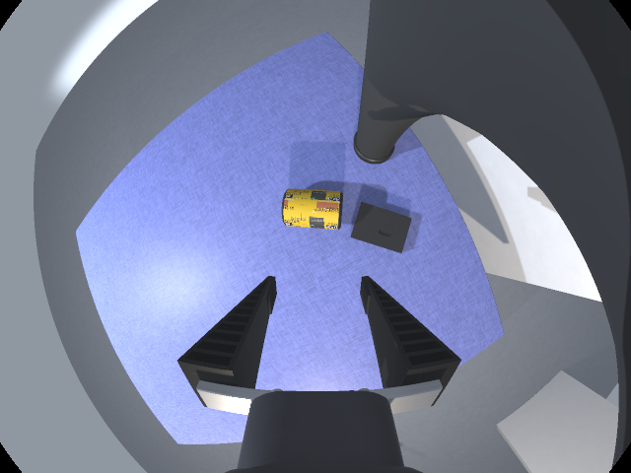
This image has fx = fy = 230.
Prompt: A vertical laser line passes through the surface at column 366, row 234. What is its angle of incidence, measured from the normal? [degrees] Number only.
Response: 0

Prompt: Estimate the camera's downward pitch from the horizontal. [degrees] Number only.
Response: 83

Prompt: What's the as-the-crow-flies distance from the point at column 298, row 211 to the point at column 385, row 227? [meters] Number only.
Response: 0.175

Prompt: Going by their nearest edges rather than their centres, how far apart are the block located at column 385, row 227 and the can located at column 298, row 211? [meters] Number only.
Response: 0.024

